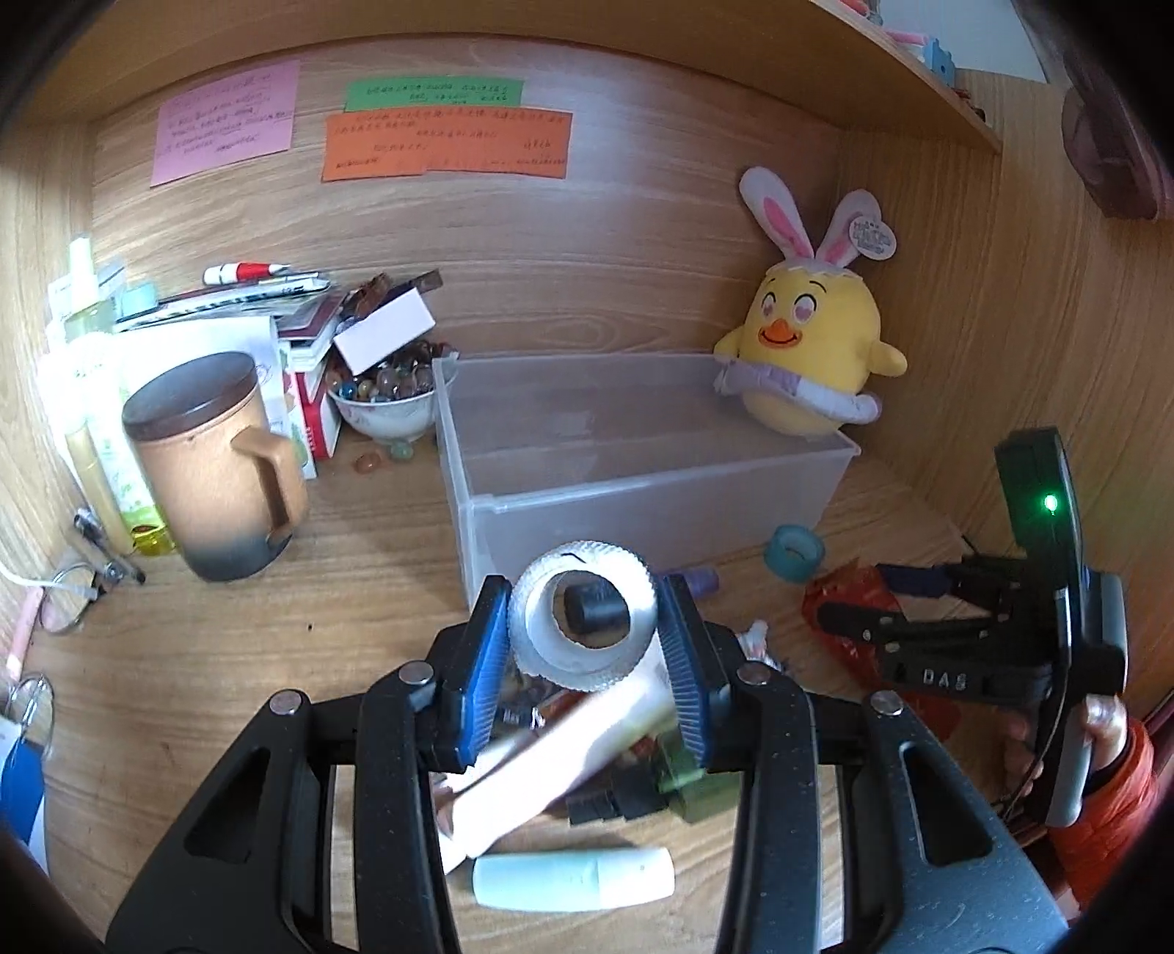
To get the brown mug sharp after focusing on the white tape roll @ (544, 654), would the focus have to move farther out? yes
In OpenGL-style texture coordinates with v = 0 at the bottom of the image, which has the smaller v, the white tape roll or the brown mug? the white tape roll
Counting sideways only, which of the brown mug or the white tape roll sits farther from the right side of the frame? the brown mug
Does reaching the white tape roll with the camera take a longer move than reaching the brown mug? no
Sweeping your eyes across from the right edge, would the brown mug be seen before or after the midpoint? after
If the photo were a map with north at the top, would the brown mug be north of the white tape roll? yes
